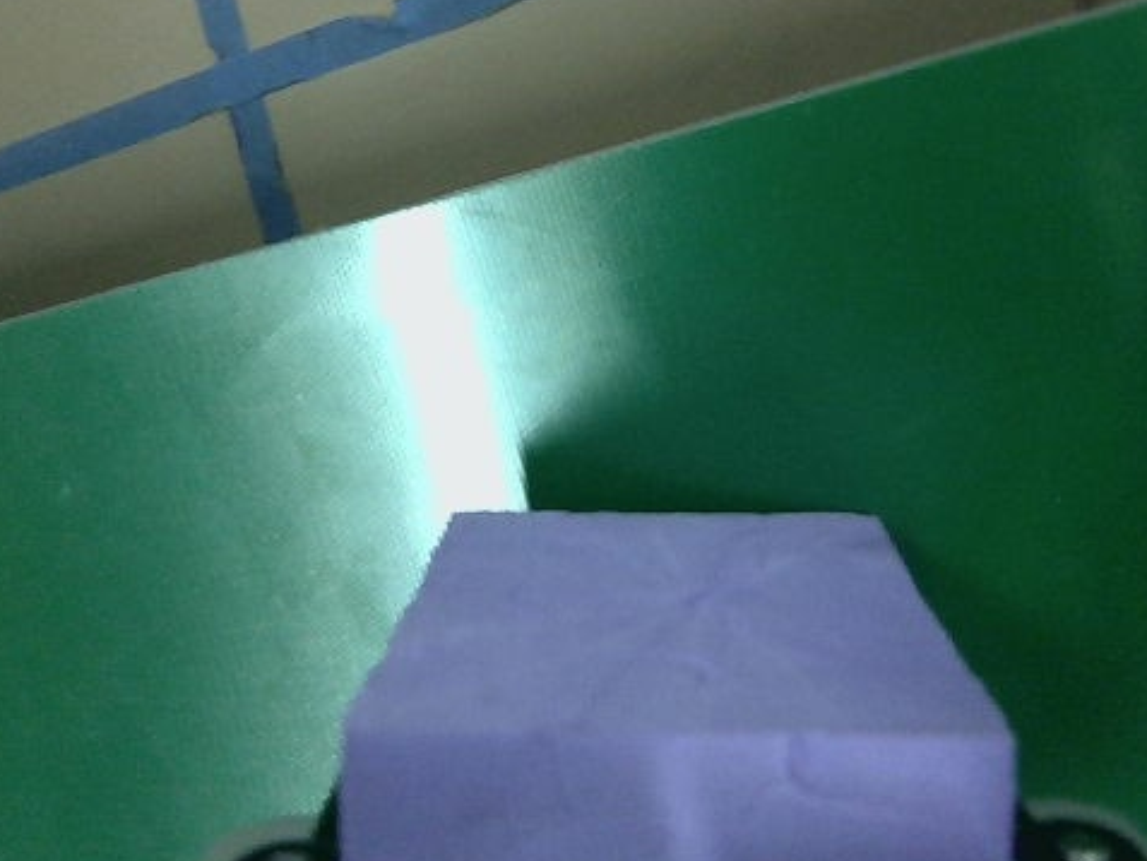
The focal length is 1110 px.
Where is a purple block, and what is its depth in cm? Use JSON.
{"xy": [669, 717], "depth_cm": 11.0}
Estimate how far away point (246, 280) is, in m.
0.172
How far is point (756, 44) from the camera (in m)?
0.209
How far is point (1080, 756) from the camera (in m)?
0.144
